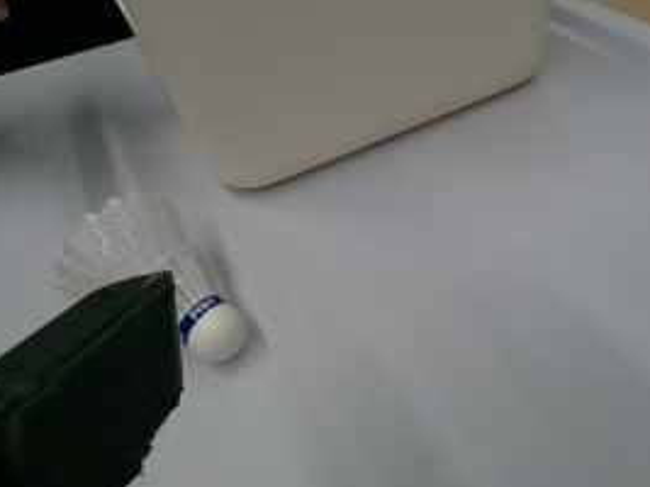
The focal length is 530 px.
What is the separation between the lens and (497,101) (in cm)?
34.9

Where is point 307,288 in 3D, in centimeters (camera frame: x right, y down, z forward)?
(-0.8, 2.2, 26.4)

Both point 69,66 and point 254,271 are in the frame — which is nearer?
point 254,271

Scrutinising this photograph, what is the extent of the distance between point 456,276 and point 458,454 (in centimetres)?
8.8

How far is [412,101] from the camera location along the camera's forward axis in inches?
12.47

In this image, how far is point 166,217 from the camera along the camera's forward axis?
9.84 inches

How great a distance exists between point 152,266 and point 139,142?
0.179m

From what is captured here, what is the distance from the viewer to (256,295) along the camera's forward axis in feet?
0.876

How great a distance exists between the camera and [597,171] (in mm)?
284

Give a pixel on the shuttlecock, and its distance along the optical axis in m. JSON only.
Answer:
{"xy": [157, 242], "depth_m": 0.239}

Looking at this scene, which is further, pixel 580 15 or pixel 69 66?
pixel 69 66

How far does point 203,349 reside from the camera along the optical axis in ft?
0.744

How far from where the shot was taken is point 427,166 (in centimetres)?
31.5

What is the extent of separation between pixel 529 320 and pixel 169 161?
25.1cm

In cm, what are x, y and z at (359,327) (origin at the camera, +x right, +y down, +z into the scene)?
(1.6, 3.8, 24.2)

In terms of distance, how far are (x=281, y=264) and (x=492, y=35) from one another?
0.617ft

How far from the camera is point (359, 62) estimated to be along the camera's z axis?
0.285m

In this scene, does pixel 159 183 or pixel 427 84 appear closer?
pixel 427 84
